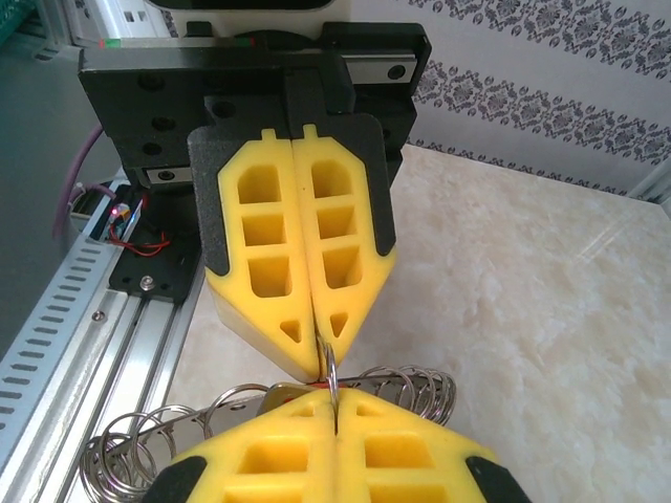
what is distance of point <598, 407> to the camera
Roughly is fine.
424 millimeters
Depth reading at point <626, 186>? Roughly is fine.
775 millimeters
I want to know how far point <282, 301> is from the camera. Roughly is fine.
104 millimeters
Which is farther away in this picture, point <433, 253> or point <306, 357>?
point <433, 253>
